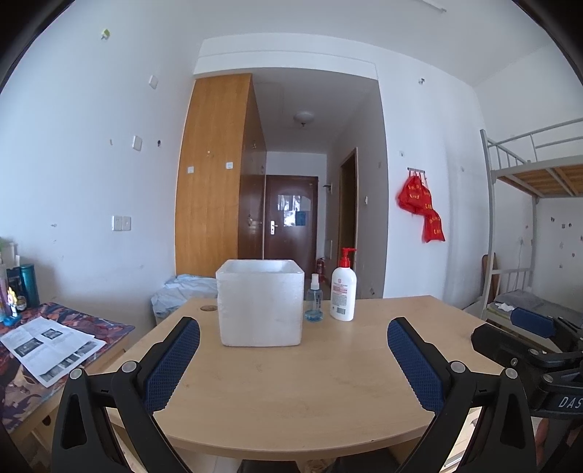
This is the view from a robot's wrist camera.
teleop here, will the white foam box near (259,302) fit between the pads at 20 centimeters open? Yep.
